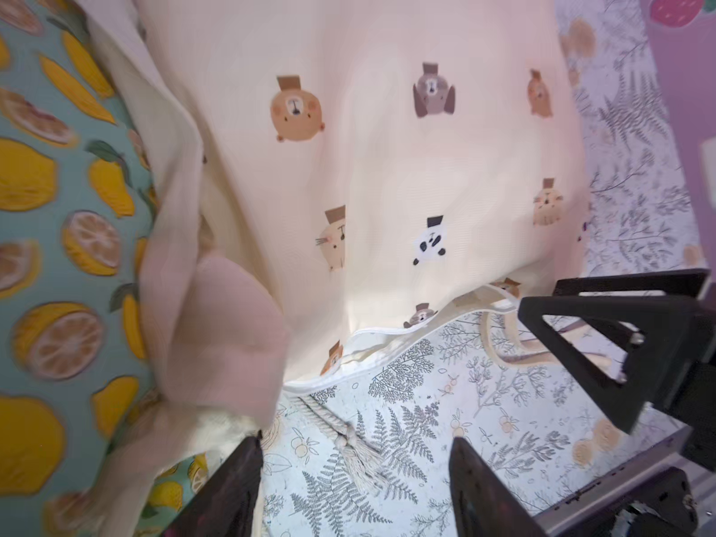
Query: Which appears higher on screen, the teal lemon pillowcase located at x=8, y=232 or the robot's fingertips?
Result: the teal lemon pillowcase located at x=8, y=232
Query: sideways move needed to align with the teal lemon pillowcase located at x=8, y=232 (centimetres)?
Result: left: 9.3 cm
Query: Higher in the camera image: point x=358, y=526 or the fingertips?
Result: the fingertips
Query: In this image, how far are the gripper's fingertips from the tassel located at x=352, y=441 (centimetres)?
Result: 18.7 cm
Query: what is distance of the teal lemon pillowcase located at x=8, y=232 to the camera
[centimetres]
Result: 7.9 cm
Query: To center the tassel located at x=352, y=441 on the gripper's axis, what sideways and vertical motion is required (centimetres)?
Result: left: 0.6 cm, down: 15.1 cm
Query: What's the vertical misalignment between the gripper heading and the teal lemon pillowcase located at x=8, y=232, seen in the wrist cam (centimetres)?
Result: up: 6.2 cm
